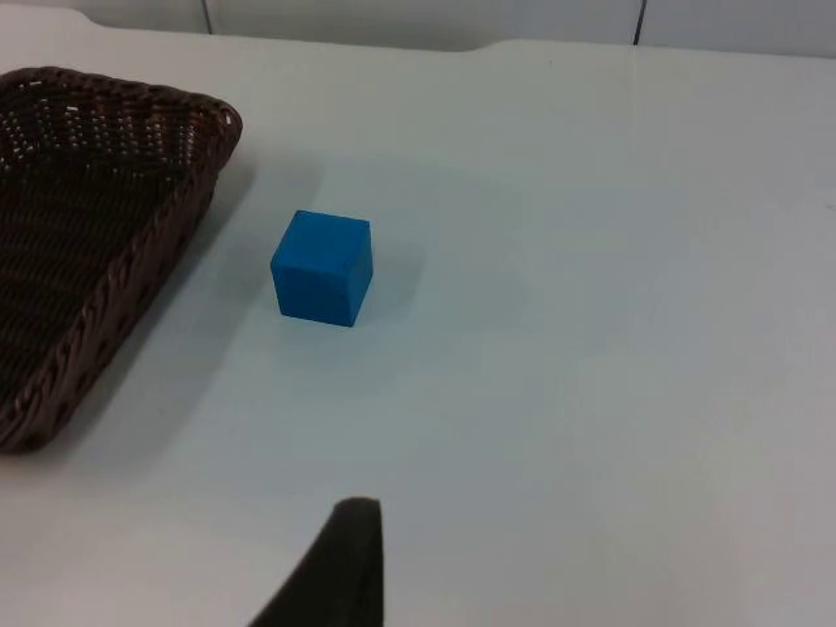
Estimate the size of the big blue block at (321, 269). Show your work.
Actual span ≈ 6.6 cm
Opposite edges: (313, 319), (330, 216)
Span in the image = √((330 - 313)² + (319 - 216)²) = 104 px
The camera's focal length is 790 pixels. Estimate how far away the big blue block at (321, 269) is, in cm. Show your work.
Depth = focal length × actual span / span in the image = 790 × 6.6 / 104 = 50.1 cm
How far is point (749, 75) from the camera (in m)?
0.694
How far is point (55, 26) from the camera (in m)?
0.754
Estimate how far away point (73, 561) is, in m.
0.408
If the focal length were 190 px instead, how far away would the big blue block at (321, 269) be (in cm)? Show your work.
Depth = focal length × actual span / span in the image = 190 × 6.6 / 104 = 12.1 cm
